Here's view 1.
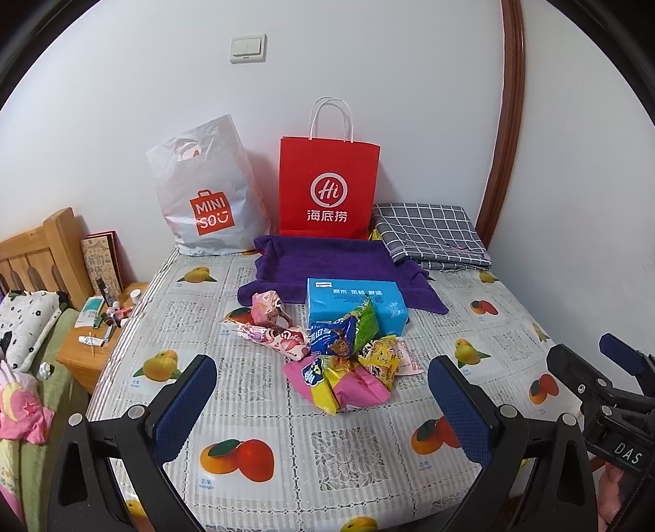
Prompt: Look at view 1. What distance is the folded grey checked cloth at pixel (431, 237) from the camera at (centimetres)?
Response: approximately 66.2 cm

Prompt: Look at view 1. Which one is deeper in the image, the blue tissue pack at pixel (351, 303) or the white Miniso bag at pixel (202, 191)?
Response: the white Miniso bag

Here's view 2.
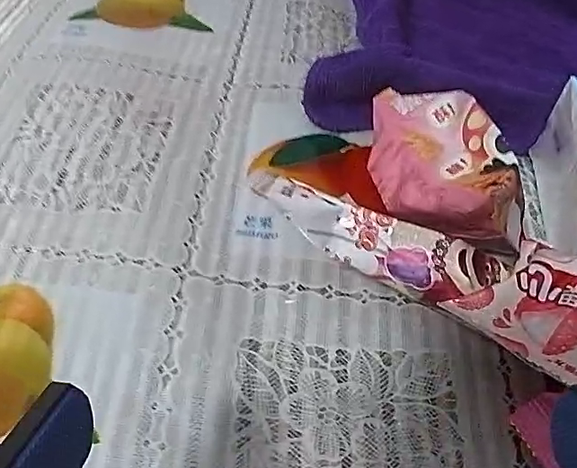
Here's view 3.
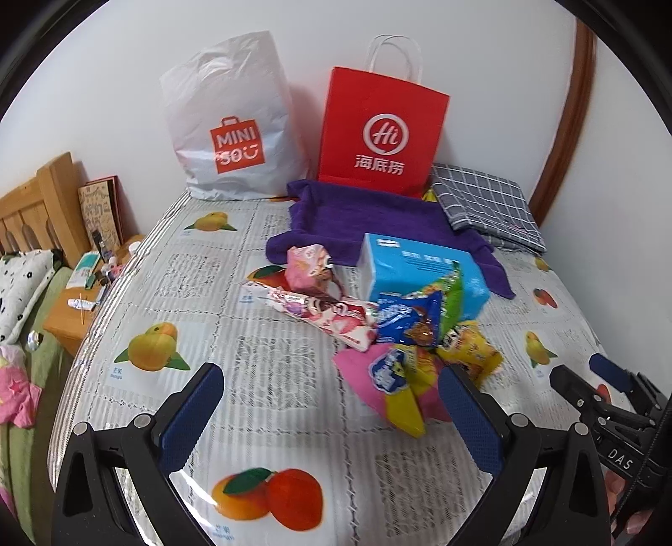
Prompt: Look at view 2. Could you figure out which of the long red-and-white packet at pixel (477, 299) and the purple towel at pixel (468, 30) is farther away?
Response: the purple towel

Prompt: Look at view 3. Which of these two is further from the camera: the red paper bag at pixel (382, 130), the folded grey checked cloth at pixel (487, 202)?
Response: the folded grey checked cloth

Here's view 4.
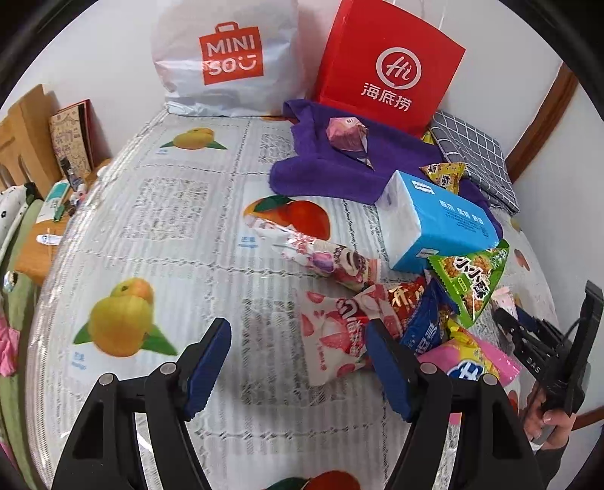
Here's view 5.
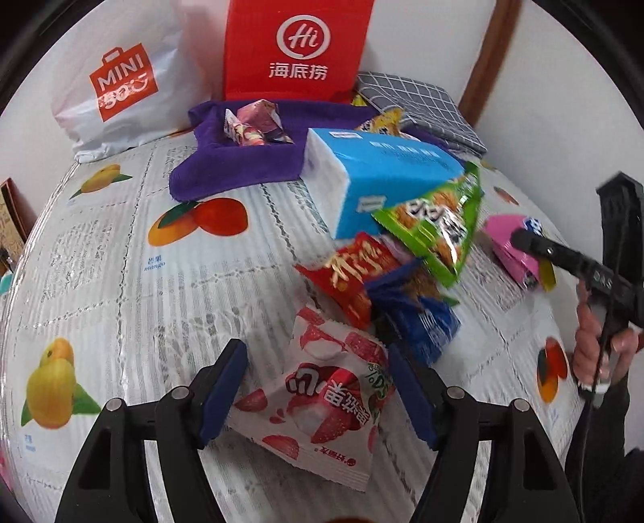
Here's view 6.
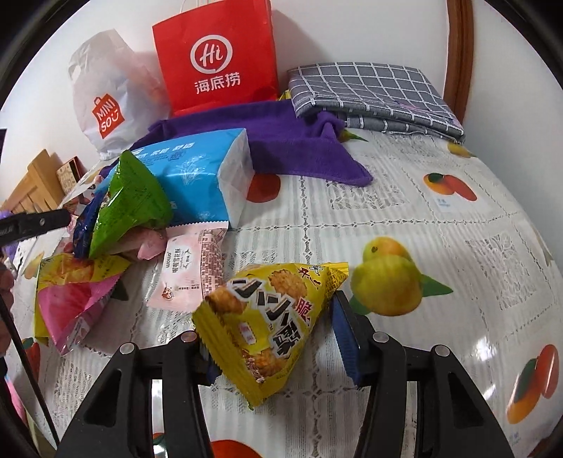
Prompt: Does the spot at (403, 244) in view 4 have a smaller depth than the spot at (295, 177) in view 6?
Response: yes

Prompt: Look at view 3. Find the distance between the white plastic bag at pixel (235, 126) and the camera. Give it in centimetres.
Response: approximately 34.9 cm

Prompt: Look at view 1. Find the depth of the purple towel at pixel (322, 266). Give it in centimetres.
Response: approximately 56.9 cm

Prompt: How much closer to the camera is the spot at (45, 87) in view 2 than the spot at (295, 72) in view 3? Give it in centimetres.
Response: 12.8 cm

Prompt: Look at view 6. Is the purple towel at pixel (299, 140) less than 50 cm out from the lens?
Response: yes

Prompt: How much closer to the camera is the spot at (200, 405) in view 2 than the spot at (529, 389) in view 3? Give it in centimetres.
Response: 6.3 cm

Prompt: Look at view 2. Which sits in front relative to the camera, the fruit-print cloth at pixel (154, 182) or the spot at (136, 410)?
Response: the spot at (136, 410)

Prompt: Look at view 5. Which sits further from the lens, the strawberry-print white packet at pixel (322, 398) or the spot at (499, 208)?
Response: the spot at (499, 208)

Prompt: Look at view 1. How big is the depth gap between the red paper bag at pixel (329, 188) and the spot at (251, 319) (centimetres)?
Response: approximately 16.6 cm

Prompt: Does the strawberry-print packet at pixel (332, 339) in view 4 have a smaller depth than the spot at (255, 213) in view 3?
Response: yes

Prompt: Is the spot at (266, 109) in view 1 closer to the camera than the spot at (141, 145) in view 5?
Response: no

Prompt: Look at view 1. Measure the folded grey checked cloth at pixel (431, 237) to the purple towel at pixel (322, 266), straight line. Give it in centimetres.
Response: approximately 32.2 cm

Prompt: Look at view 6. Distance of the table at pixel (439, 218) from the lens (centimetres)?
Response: approximately 16.7 cm

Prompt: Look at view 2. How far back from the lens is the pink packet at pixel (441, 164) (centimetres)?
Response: approximately 20.8 cm

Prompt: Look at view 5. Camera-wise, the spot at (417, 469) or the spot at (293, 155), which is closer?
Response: the spot at (417, 469)

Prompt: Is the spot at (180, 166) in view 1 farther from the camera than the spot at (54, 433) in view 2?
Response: yes

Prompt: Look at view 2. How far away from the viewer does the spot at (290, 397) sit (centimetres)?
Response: approximately 17.9 cm

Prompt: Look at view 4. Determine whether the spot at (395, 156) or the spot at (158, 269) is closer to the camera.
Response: the spot at (158, 269)

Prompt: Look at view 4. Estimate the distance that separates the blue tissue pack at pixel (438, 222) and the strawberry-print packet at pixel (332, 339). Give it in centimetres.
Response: approximately 13.7 cm

